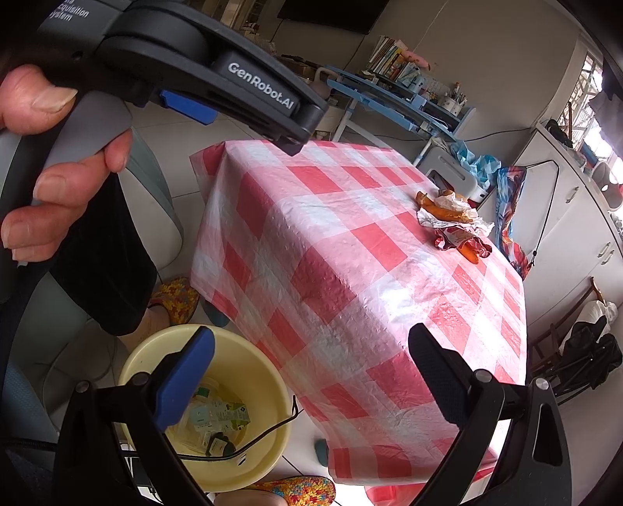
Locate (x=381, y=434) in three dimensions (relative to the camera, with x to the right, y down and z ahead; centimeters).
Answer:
(8.2, 20.5, 22.0)

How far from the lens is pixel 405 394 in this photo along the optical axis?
6.88 inches

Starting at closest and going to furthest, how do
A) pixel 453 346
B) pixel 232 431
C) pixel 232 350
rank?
pixel 453 346, pixel 232 350, pixel 232 431

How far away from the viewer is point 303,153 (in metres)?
0.324

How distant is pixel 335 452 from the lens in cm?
30.2

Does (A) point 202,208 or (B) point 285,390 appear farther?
(A) point 202,208

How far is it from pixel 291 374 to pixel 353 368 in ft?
0.492

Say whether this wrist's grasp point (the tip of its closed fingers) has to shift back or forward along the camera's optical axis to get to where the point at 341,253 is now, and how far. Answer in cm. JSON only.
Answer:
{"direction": "forward", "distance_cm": 8.0}

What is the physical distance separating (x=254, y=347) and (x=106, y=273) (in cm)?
21.5

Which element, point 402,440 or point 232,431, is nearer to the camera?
point 402,440

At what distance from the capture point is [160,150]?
920mm

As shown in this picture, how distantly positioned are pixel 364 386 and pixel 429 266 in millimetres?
158

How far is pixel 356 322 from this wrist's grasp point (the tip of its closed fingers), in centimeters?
7.1

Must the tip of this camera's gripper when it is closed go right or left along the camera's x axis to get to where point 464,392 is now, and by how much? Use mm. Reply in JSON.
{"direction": "right", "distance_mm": 51}

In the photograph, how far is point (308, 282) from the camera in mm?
217

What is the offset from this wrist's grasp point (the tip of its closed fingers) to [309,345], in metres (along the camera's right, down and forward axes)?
(-0.003, 0.058, 0.128)

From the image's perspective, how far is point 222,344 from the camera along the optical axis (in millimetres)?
307

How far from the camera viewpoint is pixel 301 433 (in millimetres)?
446

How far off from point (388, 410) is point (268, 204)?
0.238m

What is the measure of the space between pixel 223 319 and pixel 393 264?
0.450m

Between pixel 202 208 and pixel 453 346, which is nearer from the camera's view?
pixel 453 346

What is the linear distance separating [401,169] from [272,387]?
499 millimetres

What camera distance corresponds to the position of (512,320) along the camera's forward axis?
0.923ft

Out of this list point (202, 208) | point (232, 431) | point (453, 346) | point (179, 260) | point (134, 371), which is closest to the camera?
point (453, 346)

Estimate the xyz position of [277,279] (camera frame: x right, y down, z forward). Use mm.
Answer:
(-37, 19, 257)

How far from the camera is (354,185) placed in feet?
1.058

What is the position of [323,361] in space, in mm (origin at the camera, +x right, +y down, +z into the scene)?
(13, 110, 249)
